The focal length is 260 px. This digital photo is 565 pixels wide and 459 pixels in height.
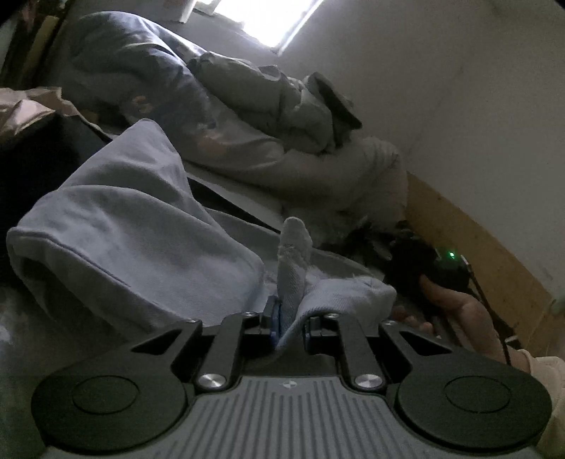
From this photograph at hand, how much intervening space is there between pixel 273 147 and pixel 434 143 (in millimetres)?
1210

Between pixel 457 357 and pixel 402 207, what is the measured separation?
111.6 centimetres

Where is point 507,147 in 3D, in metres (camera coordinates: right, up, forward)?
(1.140, 0.492, 0.989)

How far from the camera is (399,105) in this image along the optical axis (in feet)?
4.33

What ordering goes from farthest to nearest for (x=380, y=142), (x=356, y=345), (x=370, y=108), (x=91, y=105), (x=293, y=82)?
1. (x=370, y=108)
2. (x=380, y=142)
3. (x=293, y=82)
4. (x=91, y=105)
5. (x=356, y=345)

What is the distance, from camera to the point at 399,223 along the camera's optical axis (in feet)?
3.96

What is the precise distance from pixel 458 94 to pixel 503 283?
1231 millimetres

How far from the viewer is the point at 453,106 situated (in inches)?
51.58

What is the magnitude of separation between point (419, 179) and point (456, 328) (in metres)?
1.43

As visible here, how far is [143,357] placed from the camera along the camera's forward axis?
62 mm

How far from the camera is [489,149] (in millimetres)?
1076

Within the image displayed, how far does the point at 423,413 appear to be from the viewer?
0.140 ft

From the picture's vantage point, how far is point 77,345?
139mm

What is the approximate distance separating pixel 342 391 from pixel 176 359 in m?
0.05

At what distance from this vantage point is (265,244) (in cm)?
39.4

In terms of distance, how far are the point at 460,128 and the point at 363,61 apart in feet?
2.32

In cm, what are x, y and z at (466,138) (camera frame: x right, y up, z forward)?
(101.5, 59.1, 121.2)

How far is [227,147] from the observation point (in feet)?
2.02

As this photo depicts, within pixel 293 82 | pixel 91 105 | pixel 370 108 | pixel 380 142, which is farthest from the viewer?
pixel 370 108

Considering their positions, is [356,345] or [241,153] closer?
[356,345]

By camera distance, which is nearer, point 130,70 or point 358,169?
point 130,70

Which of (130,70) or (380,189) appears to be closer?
(130,70)

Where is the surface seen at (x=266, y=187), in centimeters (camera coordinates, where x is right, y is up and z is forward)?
(-7.4, 14.7, 73.6)
